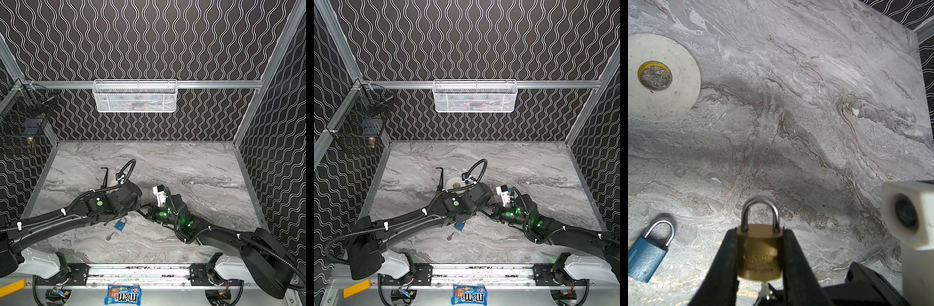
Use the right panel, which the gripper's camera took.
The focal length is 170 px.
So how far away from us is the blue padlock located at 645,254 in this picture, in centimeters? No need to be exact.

around 20 centimeters

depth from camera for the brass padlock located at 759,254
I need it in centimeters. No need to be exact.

around 8 centimeters

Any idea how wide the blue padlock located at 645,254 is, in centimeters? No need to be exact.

around 4 centimeters

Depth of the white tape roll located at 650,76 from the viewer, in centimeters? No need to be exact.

around 24 centimeters

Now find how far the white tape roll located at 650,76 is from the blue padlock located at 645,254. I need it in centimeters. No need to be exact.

around 21 centimeters

